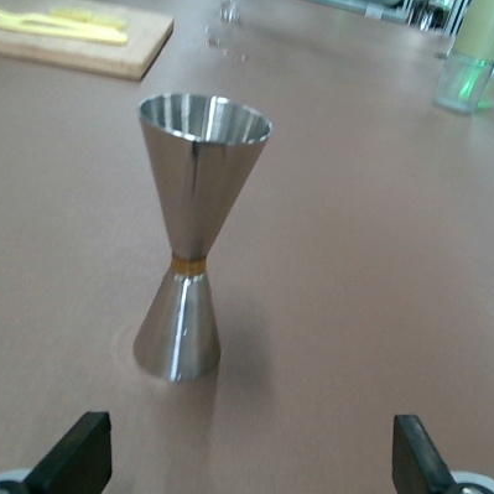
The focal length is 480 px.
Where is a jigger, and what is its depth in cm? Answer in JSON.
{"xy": [193, 238], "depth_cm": 18.5}
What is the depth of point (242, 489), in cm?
17.8
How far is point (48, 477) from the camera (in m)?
0.114
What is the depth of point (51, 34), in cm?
56.5
